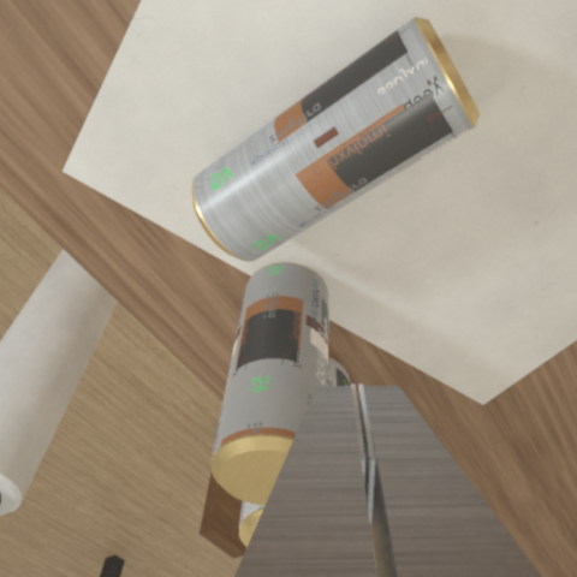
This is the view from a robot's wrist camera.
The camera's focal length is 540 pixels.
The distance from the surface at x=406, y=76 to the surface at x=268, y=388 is 147mm.
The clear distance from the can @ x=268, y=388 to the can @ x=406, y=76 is 25mm.
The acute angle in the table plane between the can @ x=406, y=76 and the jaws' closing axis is 36 deg.
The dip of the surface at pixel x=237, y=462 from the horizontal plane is 1 deg.
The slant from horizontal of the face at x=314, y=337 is 90 deg.
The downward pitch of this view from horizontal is 51 deg.
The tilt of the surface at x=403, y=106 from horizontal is 17 deg.
